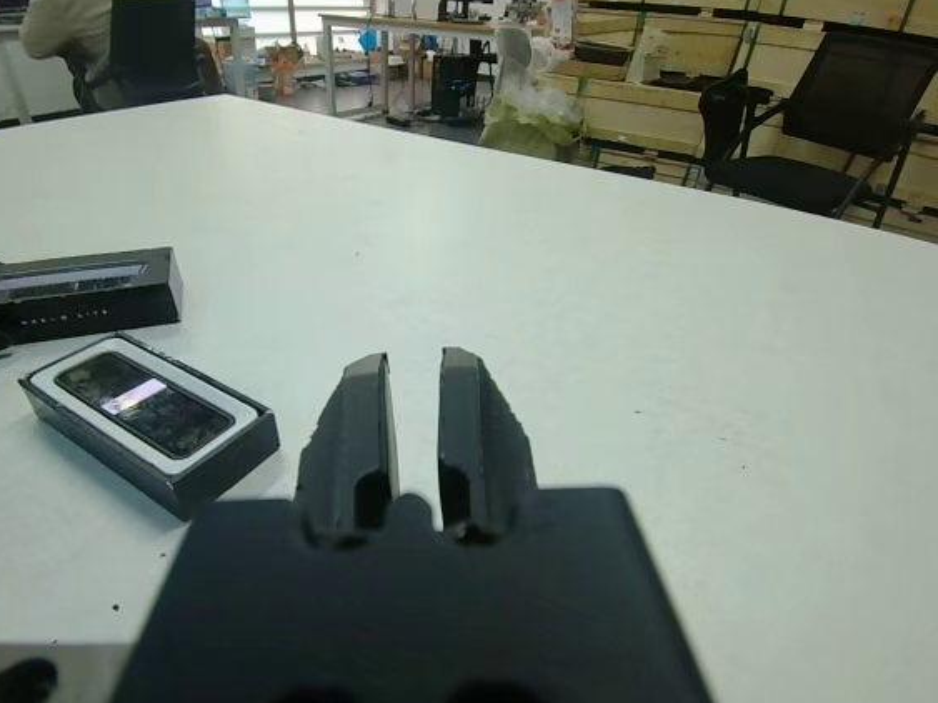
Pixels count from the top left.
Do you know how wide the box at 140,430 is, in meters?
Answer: 0.052
